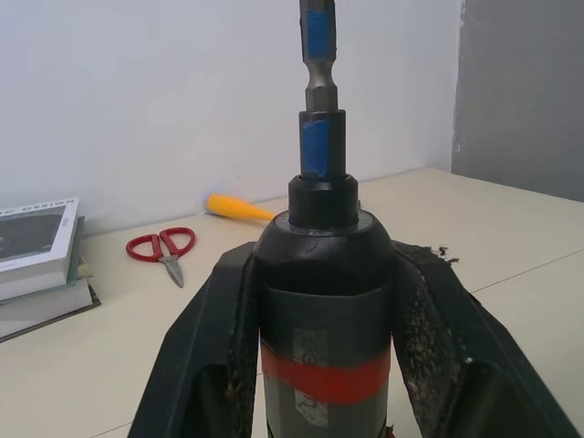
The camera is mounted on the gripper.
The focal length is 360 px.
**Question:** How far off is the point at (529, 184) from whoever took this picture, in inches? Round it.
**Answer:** I'd say 26in.

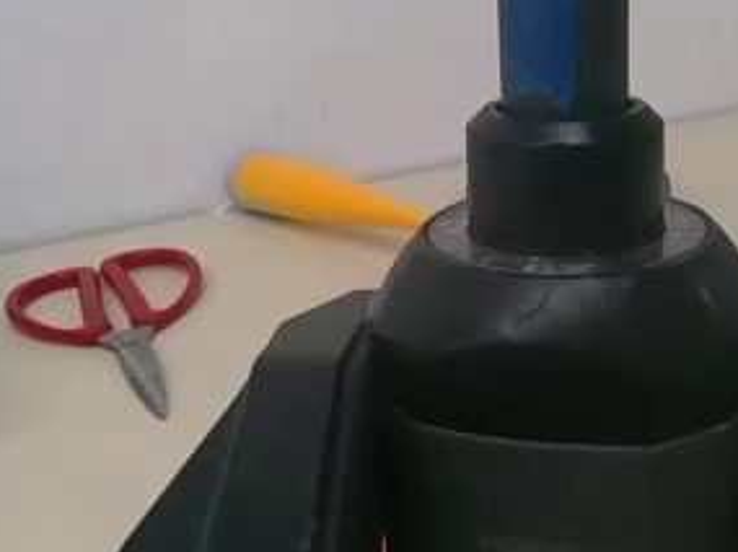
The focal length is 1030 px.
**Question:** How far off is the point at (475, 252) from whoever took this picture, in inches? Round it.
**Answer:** I'd say 3in.

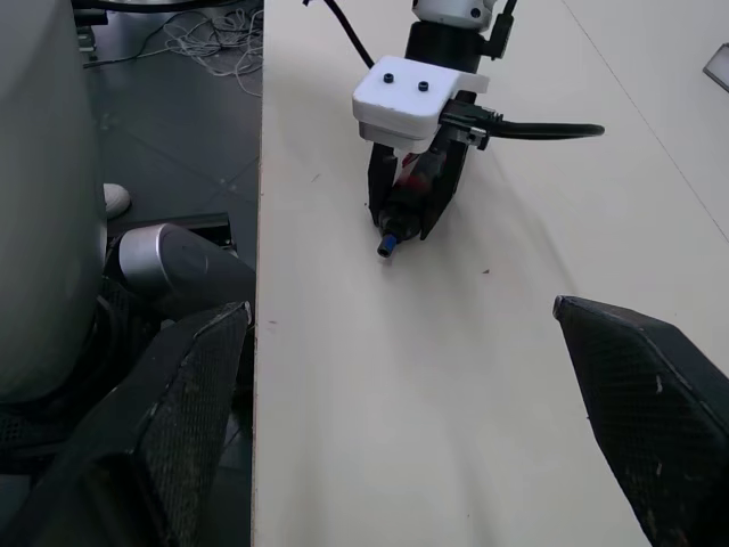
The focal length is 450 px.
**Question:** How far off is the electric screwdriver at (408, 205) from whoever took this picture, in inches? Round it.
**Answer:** I'd say 12in.

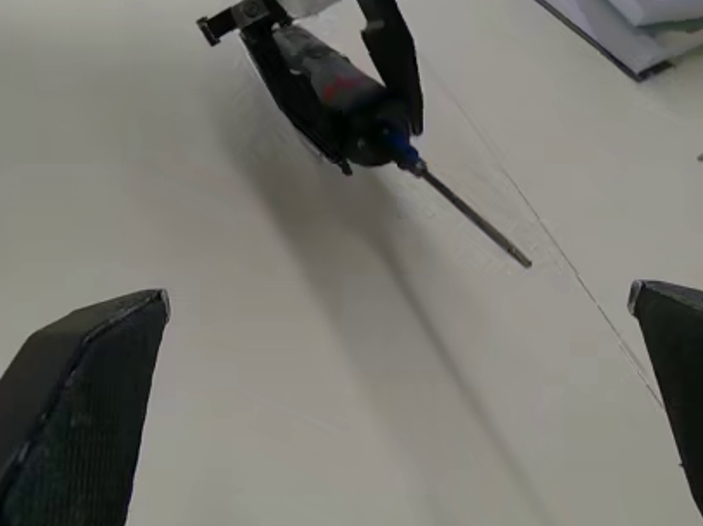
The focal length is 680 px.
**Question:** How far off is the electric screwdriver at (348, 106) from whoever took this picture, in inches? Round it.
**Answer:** I'd say 11in.

